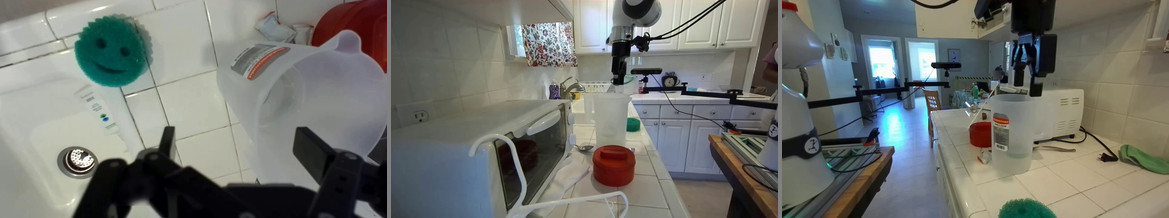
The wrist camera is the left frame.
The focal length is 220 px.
whats closer to the camera the surface at <323, 203> or the sink at <45, 127>

the surface at <323, 203>

Estimate the distance between the camera and the surface at <10, 95>. Use centimetres.

54.5cm

From the viewpoint of this shot, is the surface at <369, 180> under 30cm away? (Y/N)

Y

How much distance separates the camera from the surface at <92, 185> (centimetres)?

9.3cm

Need to know the nearer one: the surface at <28, 108> or the surface at <229, 49>.

the surface at <229, 49>

